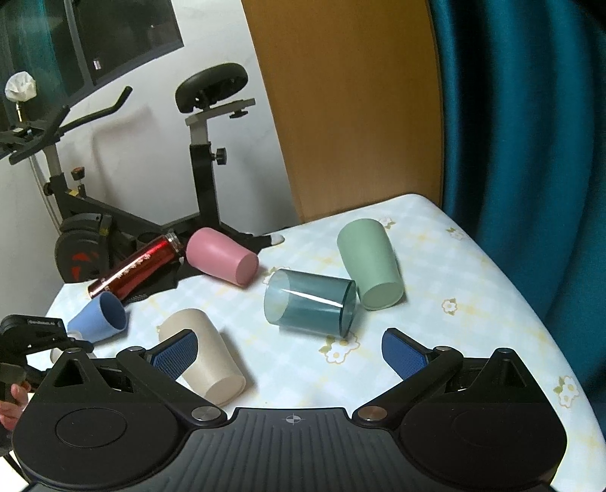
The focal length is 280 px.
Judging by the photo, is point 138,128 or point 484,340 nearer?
point 484,340

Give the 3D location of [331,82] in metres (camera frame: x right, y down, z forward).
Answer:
(0.057, -0.289, 0.377)

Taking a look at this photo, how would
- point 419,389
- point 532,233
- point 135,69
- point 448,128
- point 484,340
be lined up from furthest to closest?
point 135,69 → point 448,128 → point 532,233 → point 484,340 → point 419,389

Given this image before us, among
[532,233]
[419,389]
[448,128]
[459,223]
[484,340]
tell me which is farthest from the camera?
[459,223]

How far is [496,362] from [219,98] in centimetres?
78.7

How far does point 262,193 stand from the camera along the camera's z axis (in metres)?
1.11

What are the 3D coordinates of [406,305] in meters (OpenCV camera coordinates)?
(0.133, 0.050, 0.318)

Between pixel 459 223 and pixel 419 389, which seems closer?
pixel 419 389

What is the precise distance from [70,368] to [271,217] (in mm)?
1137

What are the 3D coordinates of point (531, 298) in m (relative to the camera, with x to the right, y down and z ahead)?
(0.412, 0.059, 0.362)

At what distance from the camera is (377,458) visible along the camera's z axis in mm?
42

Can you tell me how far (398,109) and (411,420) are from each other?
488 mm

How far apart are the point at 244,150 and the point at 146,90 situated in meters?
0.47

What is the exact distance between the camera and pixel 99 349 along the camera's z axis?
0.37 m

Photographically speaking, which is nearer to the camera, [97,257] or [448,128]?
[448,128]

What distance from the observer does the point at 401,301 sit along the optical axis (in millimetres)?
325

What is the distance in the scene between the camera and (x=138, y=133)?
88.3cm

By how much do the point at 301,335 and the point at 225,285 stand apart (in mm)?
161

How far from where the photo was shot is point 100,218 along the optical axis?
31.12 inches

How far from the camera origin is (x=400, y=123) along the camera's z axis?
42.3 cm

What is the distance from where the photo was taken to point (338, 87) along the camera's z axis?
382mm

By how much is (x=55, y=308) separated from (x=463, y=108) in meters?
0.97

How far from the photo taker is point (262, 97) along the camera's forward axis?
87.6 centimetres
